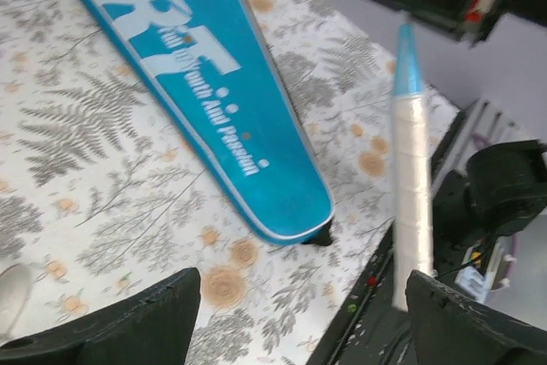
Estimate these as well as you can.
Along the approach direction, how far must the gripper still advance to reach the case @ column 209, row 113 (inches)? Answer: Depth-wise, along the approach, the case @ column 209, row 113 lies in front of the fingers by 11.2 in.
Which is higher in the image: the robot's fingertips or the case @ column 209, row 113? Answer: In the image, the case @ column 209, row 113 appears higher than the robot's fingertips.
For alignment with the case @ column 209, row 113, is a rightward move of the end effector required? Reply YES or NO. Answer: NO
